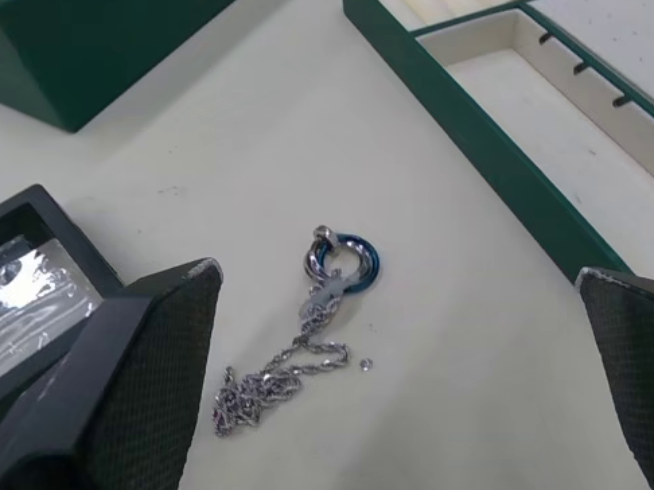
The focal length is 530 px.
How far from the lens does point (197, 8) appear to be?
259 mm

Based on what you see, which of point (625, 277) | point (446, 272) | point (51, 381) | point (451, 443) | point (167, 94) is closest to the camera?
point (51, 381)

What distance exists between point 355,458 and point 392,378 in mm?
24

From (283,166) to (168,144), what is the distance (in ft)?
0.166

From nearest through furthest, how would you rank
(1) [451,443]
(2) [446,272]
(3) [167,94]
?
(1) [451,443]
(2) [446,272]
(3) [167,94]

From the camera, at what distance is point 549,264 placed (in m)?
0.165

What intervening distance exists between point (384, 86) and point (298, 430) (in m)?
0.149

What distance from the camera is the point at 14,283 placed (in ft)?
0.576

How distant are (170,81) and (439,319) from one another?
0.167 m

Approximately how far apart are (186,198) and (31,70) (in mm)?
77

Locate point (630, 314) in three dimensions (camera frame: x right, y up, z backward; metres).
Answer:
(0.049, -0.011, -0.081)

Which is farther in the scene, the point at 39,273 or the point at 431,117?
the point at 431,117

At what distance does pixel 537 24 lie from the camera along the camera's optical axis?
0.210 meters

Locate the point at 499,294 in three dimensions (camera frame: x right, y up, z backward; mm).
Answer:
(53, -15, -160)

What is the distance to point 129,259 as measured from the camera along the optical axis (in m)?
0.182

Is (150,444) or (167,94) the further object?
(167,94)

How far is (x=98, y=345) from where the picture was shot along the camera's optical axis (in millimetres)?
67

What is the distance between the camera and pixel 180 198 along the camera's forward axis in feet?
0.648

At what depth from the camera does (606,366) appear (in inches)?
3.49

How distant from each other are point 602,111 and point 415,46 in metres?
0.076

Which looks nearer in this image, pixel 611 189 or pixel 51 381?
pixel 51 381

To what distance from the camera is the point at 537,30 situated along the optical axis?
21.0 cm

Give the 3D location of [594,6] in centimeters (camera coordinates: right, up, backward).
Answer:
(11.4, 10.2, -21.5)
